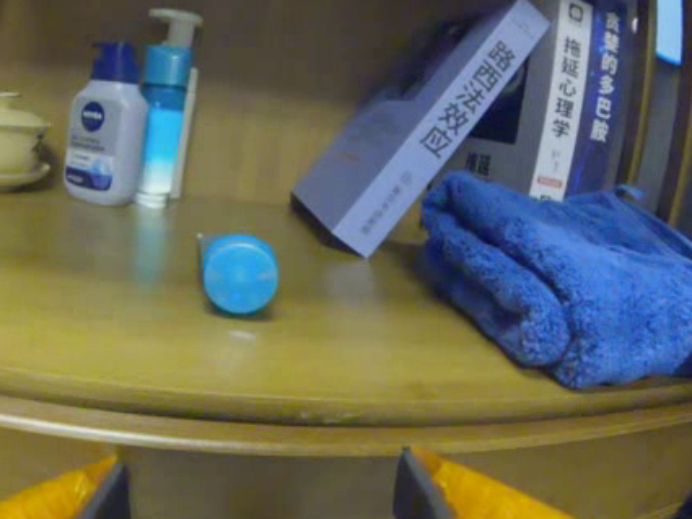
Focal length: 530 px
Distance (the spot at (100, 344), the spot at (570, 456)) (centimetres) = 18.9
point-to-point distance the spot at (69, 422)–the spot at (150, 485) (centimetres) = 3.3
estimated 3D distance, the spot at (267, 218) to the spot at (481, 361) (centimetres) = 26.3
